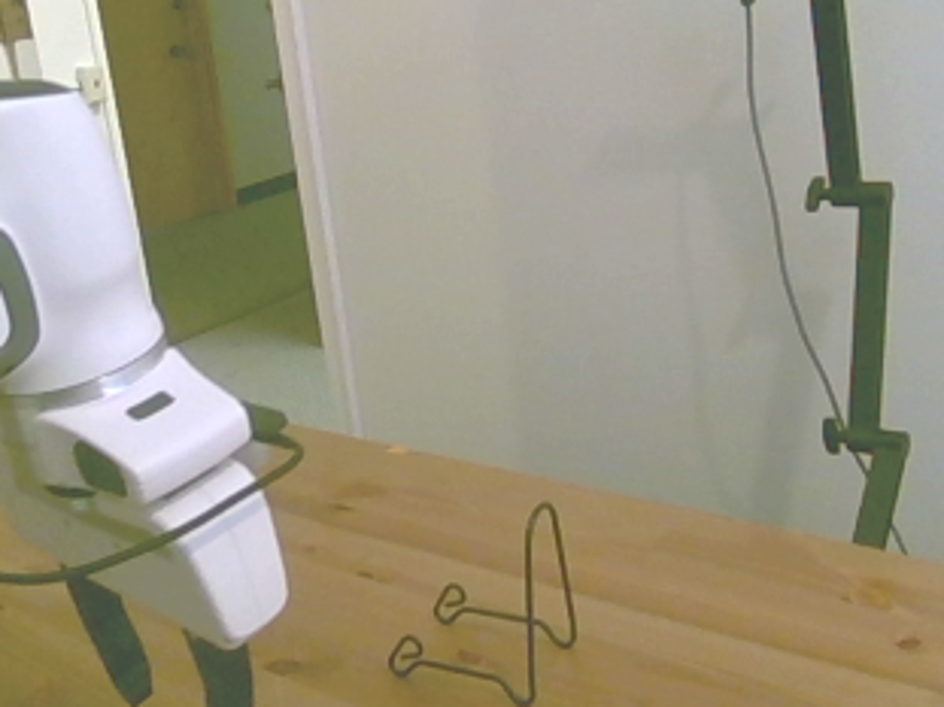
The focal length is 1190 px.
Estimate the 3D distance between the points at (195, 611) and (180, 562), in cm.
2.5
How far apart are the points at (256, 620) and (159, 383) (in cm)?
11.5
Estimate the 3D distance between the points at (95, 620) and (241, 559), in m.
0.165
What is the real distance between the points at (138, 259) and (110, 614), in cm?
22.1
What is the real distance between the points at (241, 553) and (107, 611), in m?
0.159
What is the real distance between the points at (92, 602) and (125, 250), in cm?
21.9
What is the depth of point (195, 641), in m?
0.567
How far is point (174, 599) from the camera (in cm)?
54.9
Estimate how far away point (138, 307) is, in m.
0.543
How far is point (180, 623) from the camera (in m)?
0.571
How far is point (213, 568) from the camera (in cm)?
51.3
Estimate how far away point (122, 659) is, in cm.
65.2
